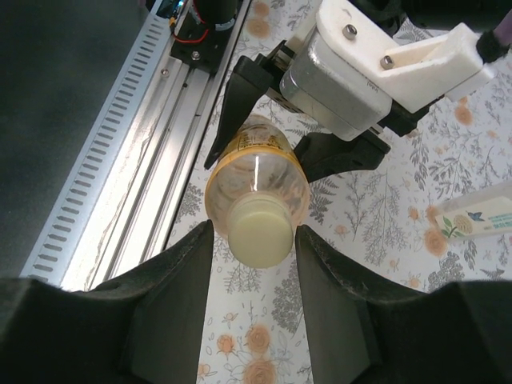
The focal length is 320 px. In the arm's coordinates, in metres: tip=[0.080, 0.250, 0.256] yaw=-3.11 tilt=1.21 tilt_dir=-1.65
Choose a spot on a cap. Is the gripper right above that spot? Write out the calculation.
Cap: pixel (258, 232)
Spot straight below the gripper: (253, 231)
Offset right in the picture: about 0.000 m
Offset up in the picture: about -0.002 m
Picture right, in the arm's axes = (cos(yaw), sin(yaw)) = (cos(-3.11), sin(-3.11)) = (-1.000, -0.032)
Picture up, in the arm's axes = (-sin(yaw), cos(yaw)) = (0.032, -1.000)
Move = offset right * picture right + offset up * picture up = 0.000 * (-1.000, -0.032) + (-0.002) * (0.032, -1.000) = (0.000, 0.002) m
New position = tip + move = (0.080, 0.250) + (0.000, 0.002) = (0.080, 0.252) m
Length of the move = sqrt(0.000^2 + 0.002^2) = 0.002 m
Lined up (within 0.02 m)? 0.002 < 0.02, so yes
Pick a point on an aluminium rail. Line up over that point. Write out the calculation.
Aluminium rail: pixel (155, 170)
Spot straight below the gripper: (253, 231)
Offset right in the picture: about -0.060 m
Offset up in the picture: about 0.120 m
Picture right, in the arm's axes = (cos(yaw), sin(yaw)) = (cos(-3.11), sin(-3.11)) = (-1.000, -0.032)
Picture up, in the arm's axes = (-sin(yaw), cos(yaw)) = (0.032, -1.000)
Move = offset right * picture right + offset up * picture up = -0.060 * (-1.000, -0.032) + 0.120 * (0.032, -1.000) = (0.064, -0.118) m
New position = tip + move = (0.080, 0.250) + (0.064, -0.118) = (0.144, 0.132) m
Length of the move = sqrt(0.064^2 + (-0.118)^2) = 0.134 m
Lined up before moving (within 0.02 m)? 0.134 >= 0.02, so no
